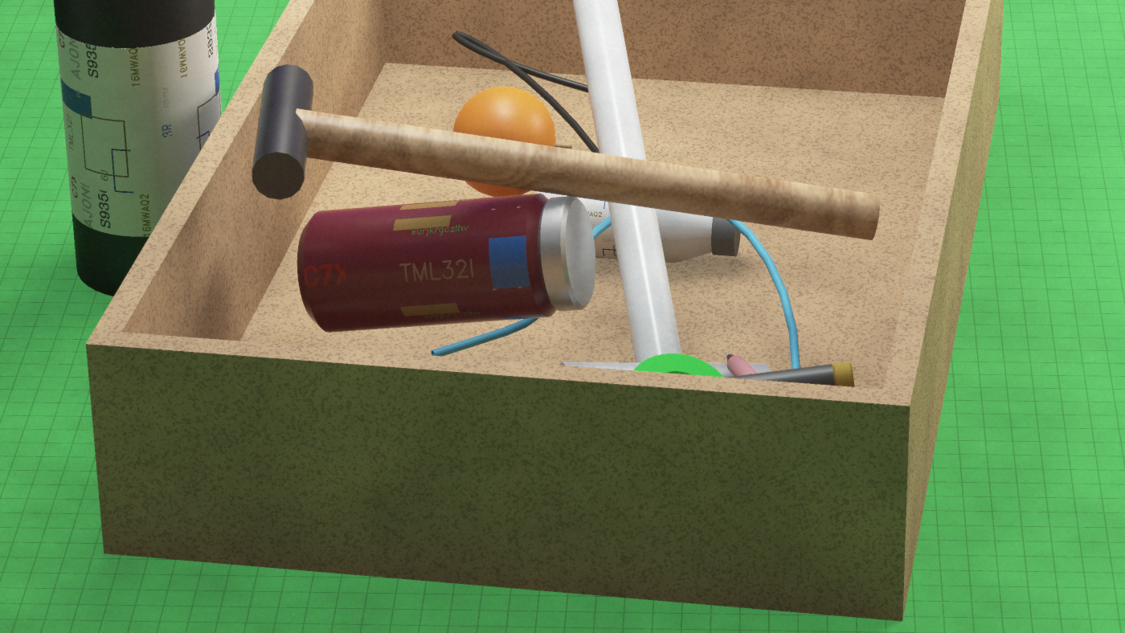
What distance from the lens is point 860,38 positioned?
2.337 m

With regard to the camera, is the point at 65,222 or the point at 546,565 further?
the point at 65,222

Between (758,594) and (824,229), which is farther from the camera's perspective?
(824,229)

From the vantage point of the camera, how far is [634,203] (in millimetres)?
1992

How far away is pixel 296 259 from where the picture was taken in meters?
2.170

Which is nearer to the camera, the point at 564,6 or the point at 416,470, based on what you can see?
the point at 416,470

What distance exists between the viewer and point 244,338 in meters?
2.088

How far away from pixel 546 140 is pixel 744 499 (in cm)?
39.2

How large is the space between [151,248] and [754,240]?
34.6 centimetres

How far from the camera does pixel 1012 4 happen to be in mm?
2475

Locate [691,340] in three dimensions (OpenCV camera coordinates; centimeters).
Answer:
(7.1, 1.3, 207.9)

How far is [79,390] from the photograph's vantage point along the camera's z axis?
2.046m

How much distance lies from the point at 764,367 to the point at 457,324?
194mm

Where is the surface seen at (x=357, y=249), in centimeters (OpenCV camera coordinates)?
(-10.8, -3.5, 199.9)

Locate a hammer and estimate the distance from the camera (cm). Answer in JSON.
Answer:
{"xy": [532, 167], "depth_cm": 197.9}

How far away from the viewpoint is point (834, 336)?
2.080m

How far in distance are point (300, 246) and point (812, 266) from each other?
313 millimetres

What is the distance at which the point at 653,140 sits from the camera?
229.9cm
